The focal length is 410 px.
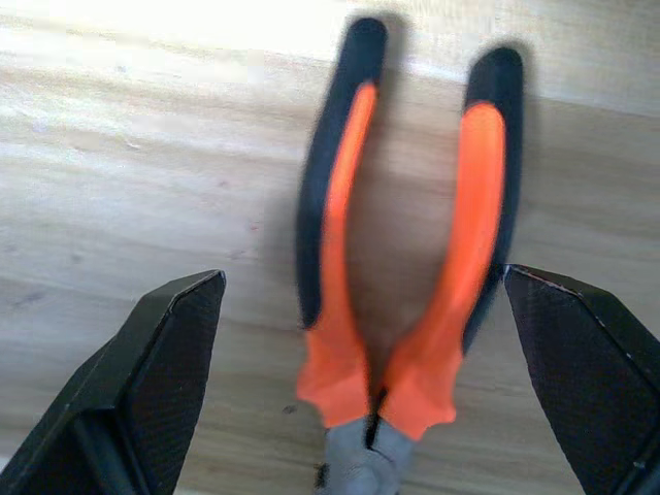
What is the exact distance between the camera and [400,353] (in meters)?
0.11

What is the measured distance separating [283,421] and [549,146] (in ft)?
0.37

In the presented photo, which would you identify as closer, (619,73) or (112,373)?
(112,373)

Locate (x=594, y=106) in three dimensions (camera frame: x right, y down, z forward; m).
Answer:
(0.070, -0.036, 0.105)

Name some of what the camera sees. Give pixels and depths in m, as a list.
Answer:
- orange-and-black pliers (473, 222): 0.098 m

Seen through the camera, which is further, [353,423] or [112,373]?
[353,423]

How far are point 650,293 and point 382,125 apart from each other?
9.0 cm

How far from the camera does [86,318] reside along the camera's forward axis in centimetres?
12.5

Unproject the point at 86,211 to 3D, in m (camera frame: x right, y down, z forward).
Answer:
(-0.071, -0.010, 0.119)

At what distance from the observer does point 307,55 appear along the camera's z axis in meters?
0.11

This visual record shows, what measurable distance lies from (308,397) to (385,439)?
0.02 meters

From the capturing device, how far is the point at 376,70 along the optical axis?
0.317 feet

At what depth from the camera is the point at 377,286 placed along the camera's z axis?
0.12m

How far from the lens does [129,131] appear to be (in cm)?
11.4

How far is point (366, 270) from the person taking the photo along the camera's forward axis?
11.6 cm

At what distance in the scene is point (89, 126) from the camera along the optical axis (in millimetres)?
114

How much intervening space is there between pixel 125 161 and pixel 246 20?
5.2 cm

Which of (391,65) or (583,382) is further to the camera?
(391,65)
